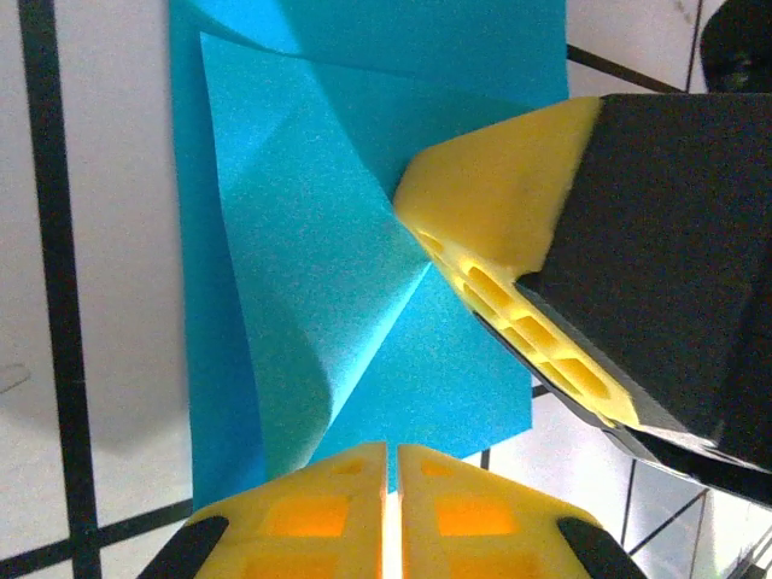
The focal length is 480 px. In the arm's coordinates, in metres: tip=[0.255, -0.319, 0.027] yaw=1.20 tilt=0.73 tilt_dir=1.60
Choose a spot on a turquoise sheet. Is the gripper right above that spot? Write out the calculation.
Turquoise sheet: at (303, 240)
Where the gripper would land: (344, 434)
Gap right in the picture ≈ -0.009 m
Gap up in the picture ≈ 0.044 m
Picture right, in the arm's axes = (cos(yaw), sin(yaw)) = (cos(1.20), sin(1.20)) = (0.362, 0.932)
Picture up, in the arm's axes = (-sin(yaw), cos(yaw)) = (-0.932, 0.362)
Move = gap right × picture right + gap up × picture up = -0.009 × (0.362, 0.932) + 0.044 × (-0.932, 0.362) = (-0.044, 0.008) m
Goal = tip + move = (0.255, -0.319) + (-0.044, 0.008) = (0.211, -0.311) m
Length of the move = √((-0.044)² + 0.008²) = 0.045 m
Lined up (within 0.02 m)? 0.045 ≥ 0.02, so no
